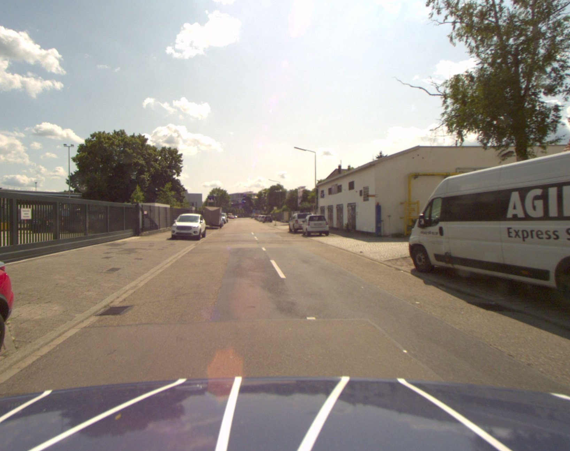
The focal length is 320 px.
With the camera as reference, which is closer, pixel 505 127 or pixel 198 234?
pixel 505 127

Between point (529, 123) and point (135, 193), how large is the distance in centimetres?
3621

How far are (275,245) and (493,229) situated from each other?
12194 millimetres

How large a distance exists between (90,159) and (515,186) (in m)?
40.6

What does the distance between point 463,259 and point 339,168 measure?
6537 centimetres

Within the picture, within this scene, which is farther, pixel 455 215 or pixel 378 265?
pixel 378 265

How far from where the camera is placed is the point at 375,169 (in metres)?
21.3

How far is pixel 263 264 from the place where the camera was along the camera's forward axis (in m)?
10.9

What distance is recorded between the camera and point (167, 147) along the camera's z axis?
4562 centimetres

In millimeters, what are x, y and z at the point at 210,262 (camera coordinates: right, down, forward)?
(-2735, 1301, 10976)

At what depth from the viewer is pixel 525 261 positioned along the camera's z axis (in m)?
6.02

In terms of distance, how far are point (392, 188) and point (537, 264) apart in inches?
634

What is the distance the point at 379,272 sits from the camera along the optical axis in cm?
991

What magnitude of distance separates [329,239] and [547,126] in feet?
40.4

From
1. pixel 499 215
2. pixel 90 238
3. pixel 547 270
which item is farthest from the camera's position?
pixel 90 238

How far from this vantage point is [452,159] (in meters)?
21.8

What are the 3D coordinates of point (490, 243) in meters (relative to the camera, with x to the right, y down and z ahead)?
(3.80, 0.33, 6.70)

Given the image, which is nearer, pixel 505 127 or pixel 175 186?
pixel 505 127

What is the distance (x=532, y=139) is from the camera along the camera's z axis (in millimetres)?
11019

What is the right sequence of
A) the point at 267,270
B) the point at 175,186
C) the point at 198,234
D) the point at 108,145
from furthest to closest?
the point at 175,186, the point at 108,145, the point at 198,234, the point at 267,270

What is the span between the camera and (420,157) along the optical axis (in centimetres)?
2148

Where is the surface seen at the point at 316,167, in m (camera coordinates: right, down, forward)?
(3.13, -6.51, 36.13)

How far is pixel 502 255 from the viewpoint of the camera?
6452 mm
